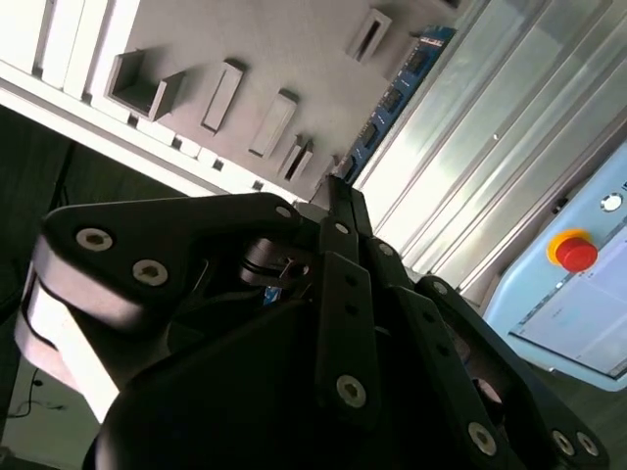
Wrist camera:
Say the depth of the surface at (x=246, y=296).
Around 0.110 meters.
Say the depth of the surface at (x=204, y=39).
Around 0.291 meters.
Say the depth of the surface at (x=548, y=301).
Around 0.374 meters.
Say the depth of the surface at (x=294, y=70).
Around 0.302 meters.
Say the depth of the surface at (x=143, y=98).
Around 0.298 meters.
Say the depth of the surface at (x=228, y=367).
Around 0.068 meters.
